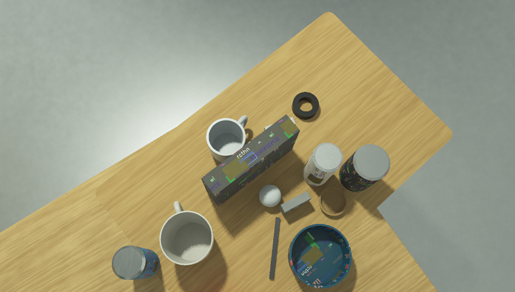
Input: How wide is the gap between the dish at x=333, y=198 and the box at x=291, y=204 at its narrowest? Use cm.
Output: 2
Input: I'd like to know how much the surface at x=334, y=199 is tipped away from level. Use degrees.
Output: 0
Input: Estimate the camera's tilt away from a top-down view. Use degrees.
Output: 16
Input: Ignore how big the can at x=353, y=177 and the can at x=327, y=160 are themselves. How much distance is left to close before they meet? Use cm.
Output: 2
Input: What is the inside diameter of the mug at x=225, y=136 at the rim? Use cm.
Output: 7
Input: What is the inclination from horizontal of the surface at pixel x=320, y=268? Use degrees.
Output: 0
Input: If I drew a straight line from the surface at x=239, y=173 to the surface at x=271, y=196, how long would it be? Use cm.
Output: 11
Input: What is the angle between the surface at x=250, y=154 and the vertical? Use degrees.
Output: 90
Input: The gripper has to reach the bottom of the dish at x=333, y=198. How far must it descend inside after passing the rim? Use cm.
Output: 1
